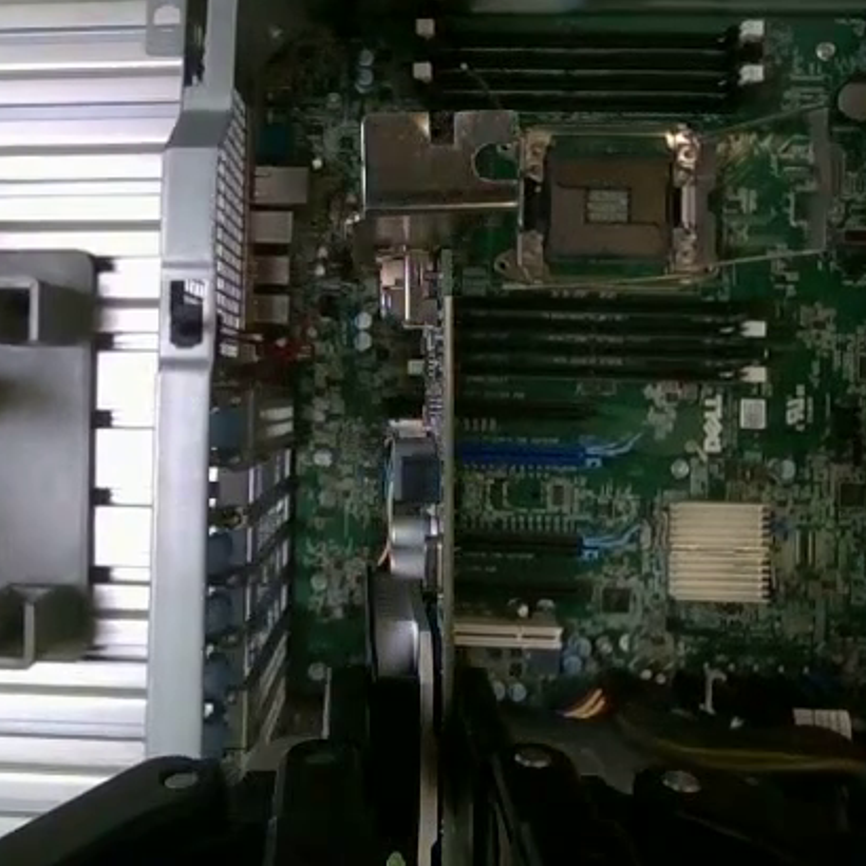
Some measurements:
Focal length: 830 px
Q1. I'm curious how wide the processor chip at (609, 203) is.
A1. 5.5 centimeters.

